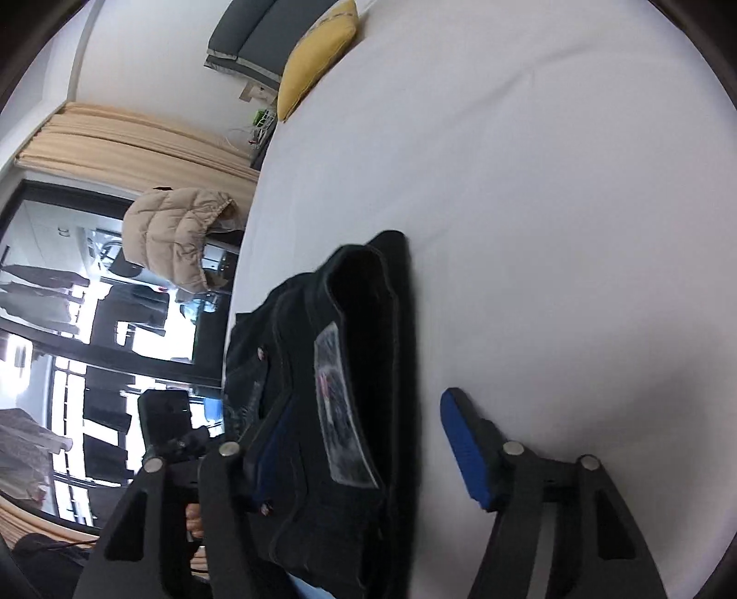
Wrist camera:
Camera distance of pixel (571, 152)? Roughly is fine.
10 centimetres
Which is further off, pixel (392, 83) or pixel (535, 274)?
pixel (392, 83)
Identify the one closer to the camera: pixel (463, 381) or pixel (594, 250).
pixel (594, 250)
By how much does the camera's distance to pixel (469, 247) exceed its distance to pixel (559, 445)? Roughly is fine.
6 centimetres
